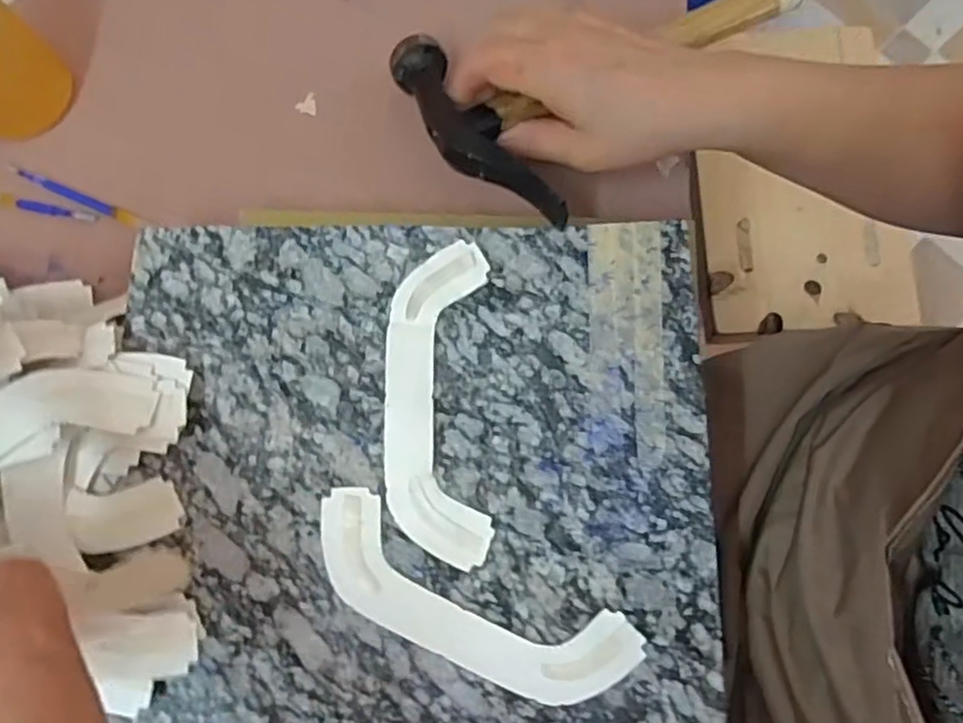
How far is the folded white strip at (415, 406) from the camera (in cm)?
35.2
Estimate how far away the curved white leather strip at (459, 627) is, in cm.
33.0
